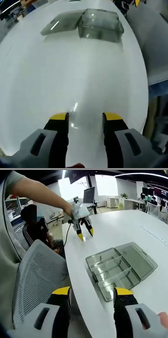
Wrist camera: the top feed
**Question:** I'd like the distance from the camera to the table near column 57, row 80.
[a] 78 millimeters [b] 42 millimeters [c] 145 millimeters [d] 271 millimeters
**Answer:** c

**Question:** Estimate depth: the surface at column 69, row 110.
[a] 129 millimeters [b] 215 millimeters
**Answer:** a

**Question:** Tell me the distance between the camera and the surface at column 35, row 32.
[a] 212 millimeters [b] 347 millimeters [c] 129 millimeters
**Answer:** a

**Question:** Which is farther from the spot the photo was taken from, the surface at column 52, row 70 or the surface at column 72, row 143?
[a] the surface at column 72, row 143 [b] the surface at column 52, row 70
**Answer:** b

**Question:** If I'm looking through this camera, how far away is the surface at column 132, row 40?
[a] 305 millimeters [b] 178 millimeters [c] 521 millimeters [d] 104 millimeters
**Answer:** b

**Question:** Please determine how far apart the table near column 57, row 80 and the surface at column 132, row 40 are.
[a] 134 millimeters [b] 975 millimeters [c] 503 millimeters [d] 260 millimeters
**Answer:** d

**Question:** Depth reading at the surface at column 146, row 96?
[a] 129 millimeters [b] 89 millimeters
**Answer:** a

